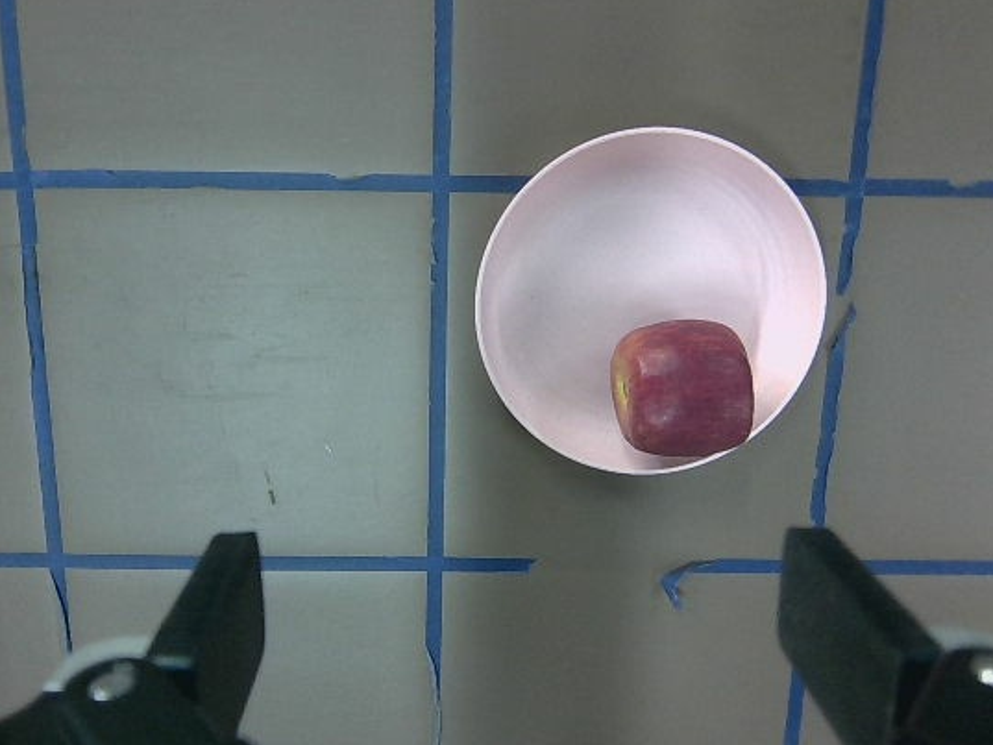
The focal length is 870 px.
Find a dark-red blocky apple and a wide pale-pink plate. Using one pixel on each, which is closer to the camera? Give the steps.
Dark-red blocky apple: at (683, 387), depth ≈ 44.2 cm
Wide pale-pink plate: at (627, 243), depth ≈ 49.7 cm
Depths: 44.2 < 49.7
Closer: dark-red blocky apple
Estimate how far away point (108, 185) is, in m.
0.490
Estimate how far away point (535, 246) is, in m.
0.492
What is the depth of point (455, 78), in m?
0.480
